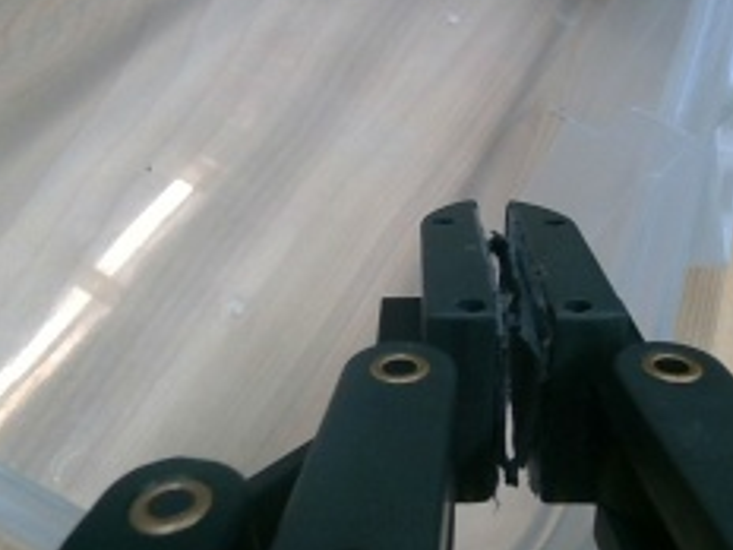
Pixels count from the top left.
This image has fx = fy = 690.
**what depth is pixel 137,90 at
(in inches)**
approx. 9.0 inches

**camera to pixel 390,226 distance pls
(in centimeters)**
approx. 21.9 centimeters

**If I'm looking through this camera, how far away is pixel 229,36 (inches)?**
approx. 9.8 inches

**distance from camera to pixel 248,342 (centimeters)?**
approx. 18.8 centimeters

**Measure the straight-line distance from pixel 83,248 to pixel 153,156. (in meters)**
approx. 0.037 meters

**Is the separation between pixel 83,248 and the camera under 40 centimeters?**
yes

